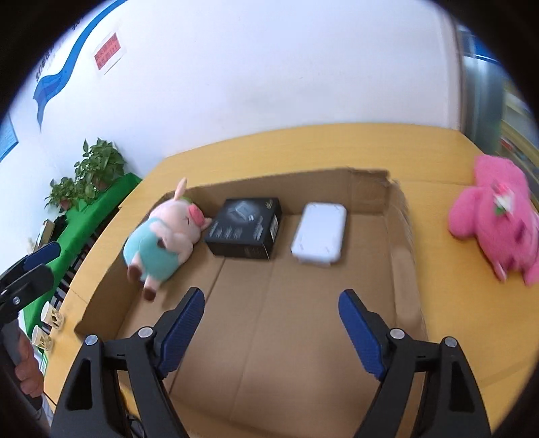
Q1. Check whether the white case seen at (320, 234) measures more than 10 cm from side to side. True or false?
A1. false

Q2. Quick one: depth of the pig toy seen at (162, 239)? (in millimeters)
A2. 292 mm

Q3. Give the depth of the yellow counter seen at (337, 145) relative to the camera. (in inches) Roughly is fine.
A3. 21 in

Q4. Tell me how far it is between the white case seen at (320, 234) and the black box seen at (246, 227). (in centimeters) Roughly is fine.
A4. 11 cm

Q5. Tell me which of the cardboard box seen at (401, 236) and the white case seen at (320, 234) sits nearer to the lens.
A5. the cardboard box

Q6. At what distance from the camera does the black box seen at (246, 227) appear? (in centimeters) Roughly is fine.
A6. 31 cm

